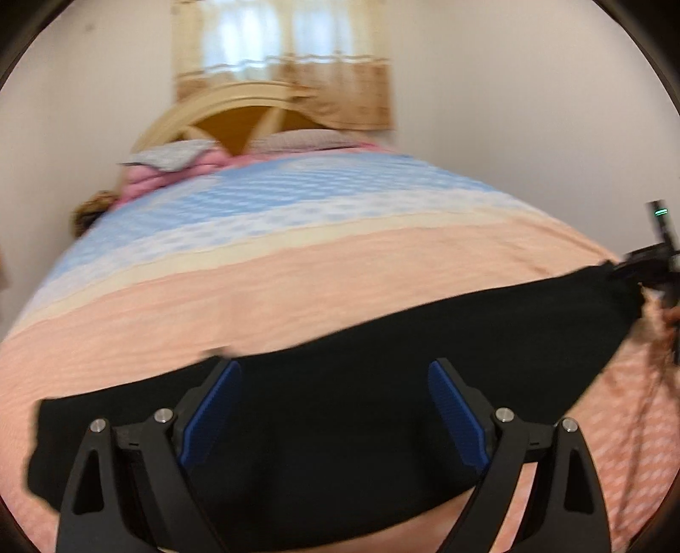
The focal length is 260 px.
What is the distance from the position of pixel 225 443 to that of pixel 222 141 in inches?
68.64

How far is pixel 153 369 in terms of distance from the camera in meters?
0.215

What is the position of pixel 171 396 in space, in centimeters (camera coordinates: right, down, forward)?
(-12.9, 8.5, 16.7)

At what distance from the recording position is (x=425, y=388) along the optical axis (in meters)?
0.162

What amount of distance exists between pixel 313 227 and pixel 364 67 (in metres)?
1.702

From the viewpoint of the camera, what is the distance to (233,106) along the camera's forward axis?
1.269m

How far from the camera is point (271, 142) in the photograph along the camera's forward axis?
1323mm

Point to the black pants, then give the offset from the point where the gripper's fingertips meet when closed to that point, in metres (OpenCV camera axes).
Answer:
[382, 383], offset (0.034, 0.028, 0.037)

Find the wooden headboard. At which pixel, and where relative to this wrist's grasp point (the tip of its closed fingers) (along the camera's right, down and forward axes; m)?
(238, 123), offset (-0.598, -1.094, 1.213)

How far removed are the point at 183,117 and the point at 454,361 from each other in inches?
73.39

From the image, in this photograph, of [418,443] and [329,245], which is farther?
[329,245]

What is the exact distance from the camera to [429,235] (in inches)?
15.57

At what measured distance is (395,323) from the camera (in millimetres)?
213

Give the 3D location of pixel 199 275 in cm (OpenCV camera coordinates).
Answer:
(-19.4, -2.1, 34.8)

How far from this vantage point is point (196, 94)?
1144mm

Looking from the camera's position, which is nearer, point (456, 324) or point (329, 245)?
point (456, 324)

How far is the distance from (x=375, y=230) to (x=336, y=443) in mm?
345

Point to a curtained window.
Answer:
(289, 64)

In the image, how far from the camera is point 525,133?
98.9cm

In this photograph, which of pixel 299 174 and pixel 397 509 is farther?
pixel 299 174
